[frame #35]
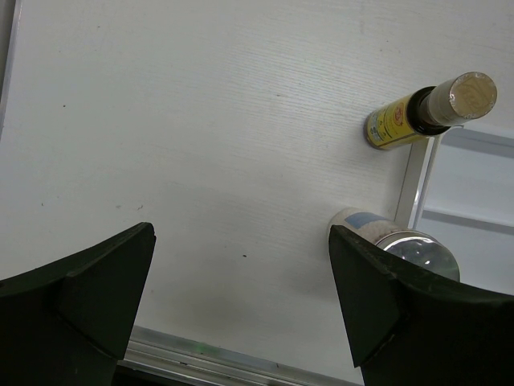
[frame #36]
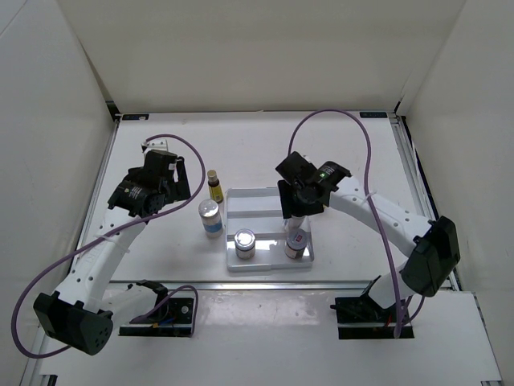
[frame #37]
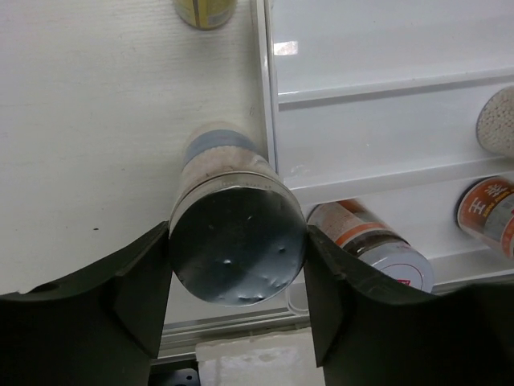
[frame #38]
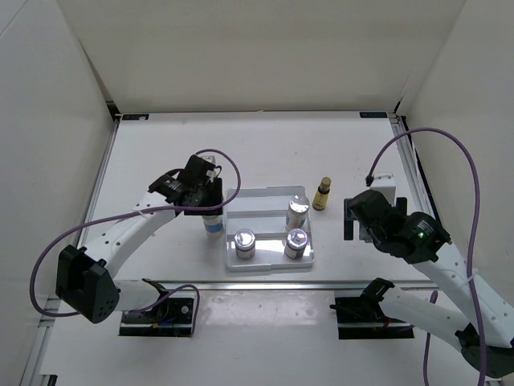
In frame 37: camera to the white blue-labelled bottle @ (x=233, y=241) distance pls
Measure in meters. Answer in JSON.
{"value_m": 0.12}
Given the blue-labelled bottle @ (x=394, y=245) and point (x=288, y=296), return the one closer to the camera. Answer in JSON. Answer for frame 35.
{"value": "blue-labelled bottle @ (x=394, y=245)"}
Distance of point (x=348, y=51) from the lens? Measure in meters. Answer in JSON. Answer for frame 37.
{"value_m": 0.24}
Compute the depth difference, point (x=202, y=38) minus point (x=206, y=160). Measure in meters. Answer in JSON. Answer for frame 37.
{"value_m": 0.07}
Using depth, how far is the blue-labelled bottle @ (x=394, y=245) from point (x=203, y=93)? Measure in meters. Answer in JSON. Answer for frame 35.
{"value_m": 0.25}
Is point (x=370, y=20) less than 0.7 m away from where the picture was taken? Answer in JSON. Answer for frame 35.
{"value": true}
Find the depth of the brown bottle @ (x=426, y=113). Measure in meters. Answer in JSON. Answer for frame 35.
{"value_m": 0.21}
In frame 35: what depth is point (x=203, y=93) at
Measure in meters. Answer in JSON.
{"value_m": 0.34}
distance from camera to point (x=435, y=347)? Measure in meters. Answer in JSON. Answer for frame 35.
{"value_m": 0.06}
